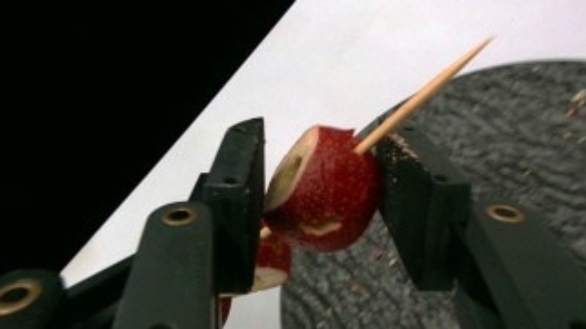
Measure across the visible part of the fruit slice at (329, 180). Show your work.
Real span ≈ 3.0 cm
Edges: (298, 244), (352, 135)
Span in the image = √((352 − 298)² + (244 − 135)²) = 122 px
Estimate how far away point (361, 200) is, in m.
0.091
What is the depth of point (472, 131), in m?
0.217
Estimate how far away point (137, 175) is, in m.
1.094
